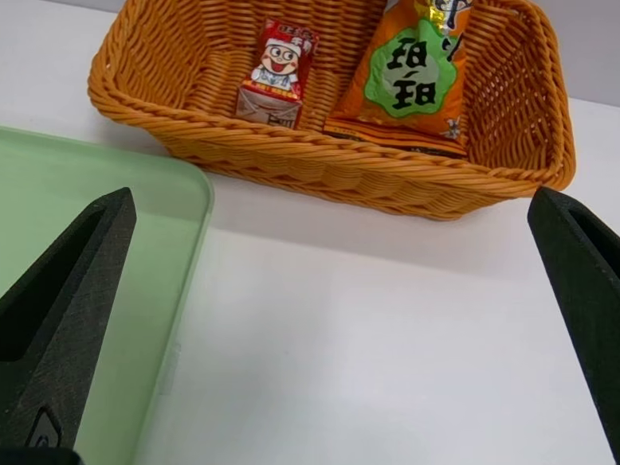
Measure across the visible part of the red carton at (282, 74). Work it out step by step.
Physical size ≈ 4.1 cm
Endpoints: (253, 68), (306, 80)
Size in the image = √((306 − 253)² + (80 − 68)²) = 54 px
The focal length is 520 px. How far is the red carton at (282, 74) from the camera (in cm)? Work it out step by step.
Distance = focal length × physical size / size in the image = 520 × 4.1 / 54 = 39.5 cm
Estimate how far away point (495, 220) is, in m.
0.384
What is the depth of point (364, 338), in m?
0.325
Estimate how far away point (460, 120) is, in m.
0.388
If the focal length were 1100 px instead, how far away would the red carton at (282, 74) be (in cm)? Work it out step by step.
Distance = focal length × physical size / size in the image = 1100 × 4.1 / 54 = 83.5 cm
